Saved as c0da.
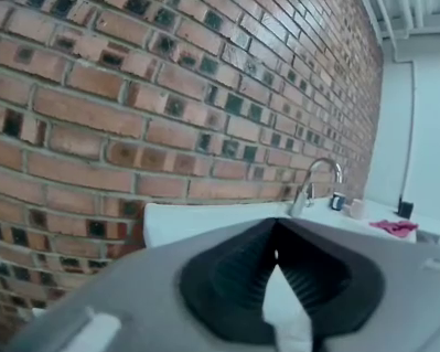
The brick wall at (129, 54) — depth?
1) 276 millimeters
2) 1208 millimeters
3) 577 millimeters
1
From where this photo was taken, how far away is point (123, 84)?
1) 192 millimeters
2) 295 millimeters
2
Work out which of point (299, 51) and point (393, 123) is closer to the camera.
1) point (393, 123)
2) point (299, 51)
2
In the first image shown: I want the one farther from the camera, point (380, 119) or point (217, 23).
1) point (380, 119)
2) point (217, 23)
1
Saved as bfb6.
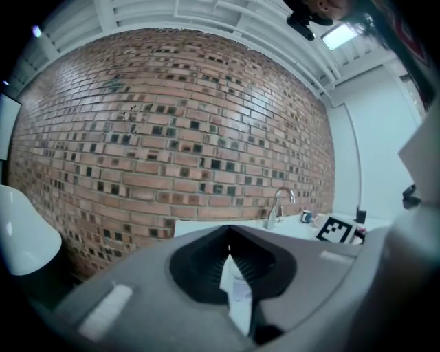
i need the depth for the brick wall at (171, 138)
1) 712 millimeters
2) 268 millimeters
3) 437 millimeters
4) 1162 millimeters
3
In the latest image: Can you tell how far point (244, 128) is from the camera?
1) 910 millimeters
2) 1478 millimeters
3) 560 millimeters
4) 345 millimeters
3
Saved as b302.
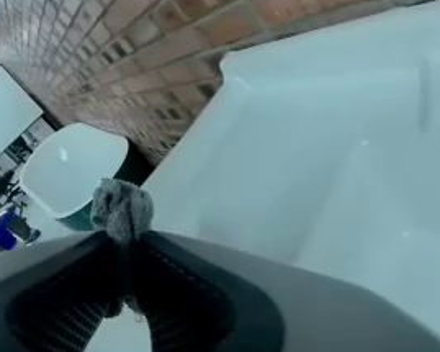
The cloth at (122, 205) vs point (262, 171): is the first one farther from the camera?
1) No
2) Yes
1
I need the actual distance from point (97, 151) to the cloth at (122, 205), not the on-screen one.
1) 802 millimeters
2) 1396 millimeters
2
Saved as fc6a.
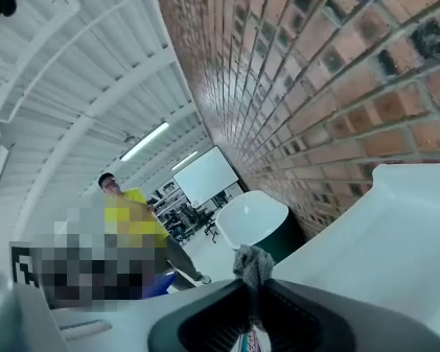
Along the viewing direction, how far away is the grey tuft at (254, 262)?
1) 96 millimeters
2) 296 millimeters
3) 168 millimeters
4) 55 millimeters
1
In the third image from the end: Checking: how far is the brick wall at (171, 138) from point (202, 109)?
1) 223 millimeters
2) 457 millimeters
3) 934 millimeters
1
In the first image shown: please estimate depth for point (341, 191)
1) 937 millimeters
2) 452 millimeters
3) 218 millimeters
1
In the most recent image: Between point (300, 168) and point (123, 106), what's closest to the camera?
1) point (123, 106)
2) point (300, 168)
2
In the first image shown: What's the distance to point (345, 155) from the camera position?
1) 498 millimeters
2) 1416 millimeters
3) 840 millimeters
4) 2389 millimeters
3
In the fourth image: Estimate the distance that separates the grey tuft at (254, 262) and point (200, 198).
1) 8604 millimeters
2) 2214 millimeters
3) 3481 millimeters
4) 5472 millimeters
3
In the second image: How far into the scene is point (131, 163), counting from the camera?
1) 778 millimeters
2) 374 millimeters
2
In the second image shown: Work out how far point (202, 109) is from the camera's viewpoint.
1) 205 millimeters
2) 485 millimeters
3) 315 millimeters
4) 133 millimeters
2
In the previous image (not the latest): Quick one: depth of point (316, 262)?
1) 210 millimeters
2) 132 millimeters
1
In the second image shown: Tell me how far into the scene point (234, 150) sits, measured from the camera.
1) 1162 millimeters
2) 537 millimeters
2
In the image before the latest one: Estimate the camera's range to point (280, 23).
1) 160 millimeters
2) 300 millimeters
2
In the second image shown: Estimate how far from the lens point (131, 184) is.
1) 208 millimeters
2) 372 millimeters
2
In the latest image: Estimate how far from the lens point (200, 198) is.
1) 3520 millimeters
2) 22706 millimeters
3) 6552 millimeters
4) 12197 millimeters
1
